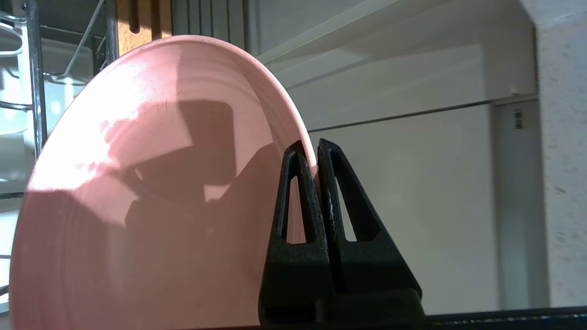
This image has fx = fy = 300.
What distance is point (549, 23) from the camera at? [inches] 7.8 inches
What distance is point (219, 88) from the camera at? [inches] 7.0 inches
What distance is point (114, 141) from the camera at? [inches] 7.6 inches
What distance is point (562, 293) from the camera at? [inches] 7.8 inches
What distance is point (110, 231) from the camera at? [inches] 7.5 inches
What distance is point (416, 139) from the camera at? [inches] 11.8 inches
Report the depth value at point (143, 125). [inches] 7.6 inches
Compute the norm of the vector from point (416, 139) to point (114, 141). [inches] 10.3 inches
